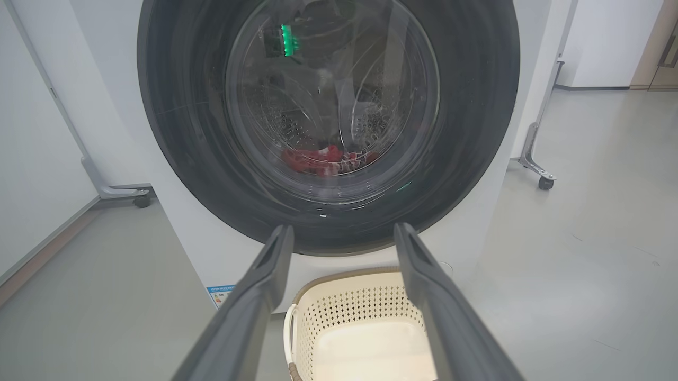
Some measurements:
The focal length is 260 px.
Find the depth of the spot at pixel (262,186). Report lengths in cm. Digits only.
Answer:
38.1
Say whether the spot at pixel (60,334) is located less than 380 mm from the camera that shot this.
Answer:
no
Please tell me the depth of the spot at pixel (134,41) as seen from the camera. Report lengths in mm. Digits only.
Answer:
278
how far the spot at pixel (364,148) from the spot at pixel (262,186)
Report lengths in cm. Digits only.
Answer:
18.2
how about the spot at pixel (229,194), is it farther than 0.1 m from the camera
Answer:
yes
